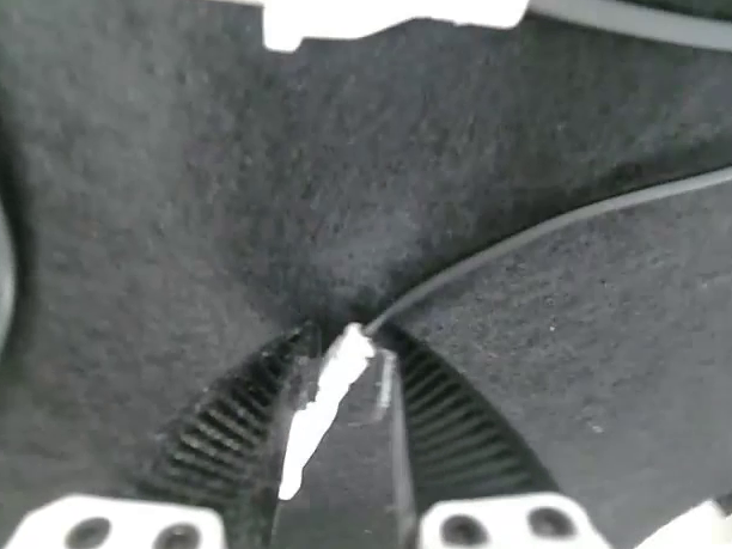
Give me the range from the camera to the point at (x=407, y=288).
122 mm
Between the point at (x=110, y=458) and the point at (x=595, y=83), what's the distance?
139 mm
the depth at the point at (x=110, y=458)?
137 mm
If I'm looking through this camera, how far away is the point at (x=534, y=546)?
72 mm
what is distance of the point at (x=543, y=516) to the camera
78 mm
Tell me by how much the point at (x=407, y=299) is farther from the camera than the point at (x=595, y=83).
23 mm
